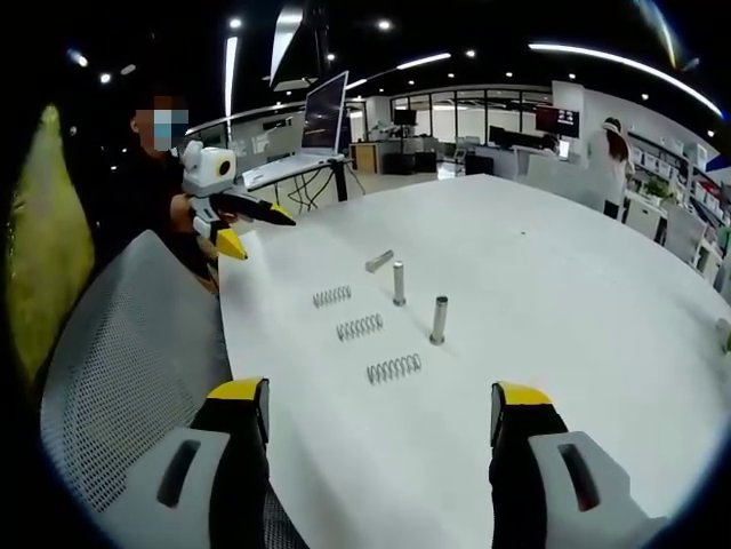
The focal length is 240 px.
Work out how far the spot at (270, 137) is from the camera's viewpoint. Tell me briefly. Roughly 4612 millimeters from the viewpoint.
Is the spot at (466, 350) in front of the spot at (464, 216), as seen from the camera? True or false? True.
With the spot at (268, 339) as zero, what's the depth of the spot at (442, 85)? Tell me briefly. My estimate is 4119 millimeters.
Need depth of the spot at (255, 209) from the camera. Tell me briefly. About 327 millimeters.
